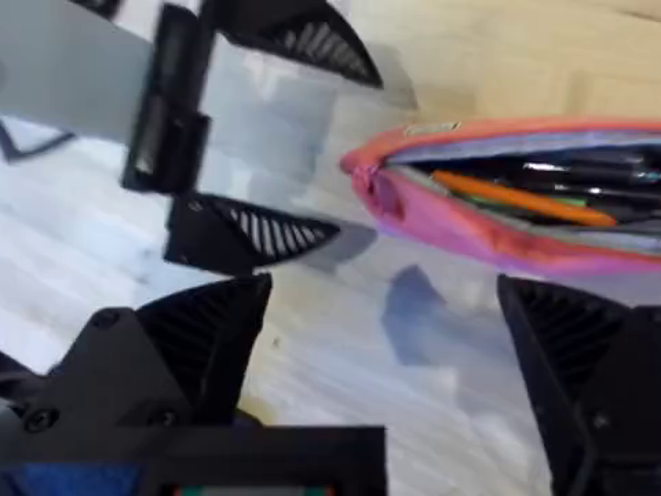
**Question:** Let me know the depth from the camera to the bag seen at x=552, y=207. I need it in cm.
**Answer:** It's 28.9 centimeters away.

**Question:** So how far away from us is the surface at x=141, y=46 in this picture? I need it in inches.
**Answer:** Roughly 10.2 inches.

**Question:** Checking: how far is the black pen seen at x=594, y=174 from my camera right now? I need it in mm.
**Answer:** About 284 millimeters.

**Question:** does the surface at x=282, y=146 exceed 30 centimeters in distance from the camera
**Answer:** yes

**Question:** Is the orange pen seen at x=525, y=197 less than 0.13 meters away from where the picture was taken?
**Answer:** no

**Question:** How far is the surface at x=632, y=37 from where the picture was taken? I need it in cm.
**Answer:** Roughly 31.4 centimeters.

